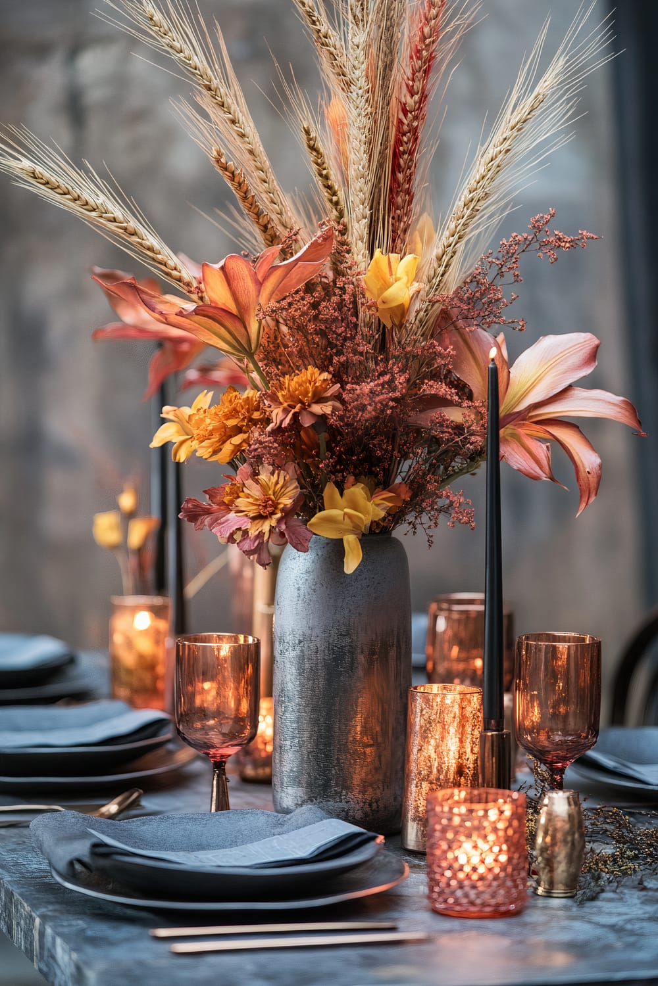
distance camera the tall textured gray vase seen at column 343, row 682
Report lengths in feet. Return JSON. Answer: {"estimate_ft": 5}
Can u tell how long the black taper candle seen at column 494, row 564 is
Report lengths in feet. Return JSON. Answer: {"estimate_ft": 1}
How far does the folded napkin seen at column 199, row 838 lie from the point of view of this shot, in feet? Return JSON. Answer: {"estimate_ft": 4}
